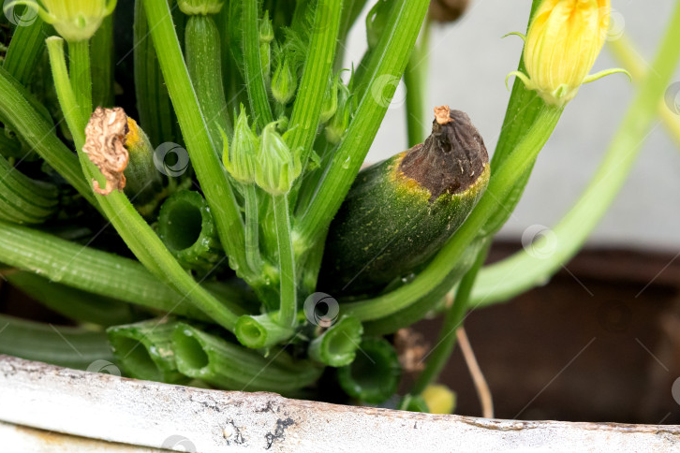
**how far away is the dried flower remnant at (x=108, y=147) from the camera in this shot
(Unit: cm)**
60.7 cm

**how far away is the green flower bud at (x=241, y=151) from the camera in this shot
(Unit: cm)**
60.4 cm

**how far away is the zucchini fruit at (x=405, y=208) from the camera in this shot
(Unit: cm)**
68.0 cm

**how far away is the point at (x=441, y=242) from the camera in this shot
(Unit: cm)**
69.8 cm

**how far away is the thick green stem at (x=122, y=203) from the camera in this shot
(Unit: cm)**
63.3 cm

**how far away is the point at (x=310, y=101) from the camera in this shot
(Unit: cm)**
63.7 cm

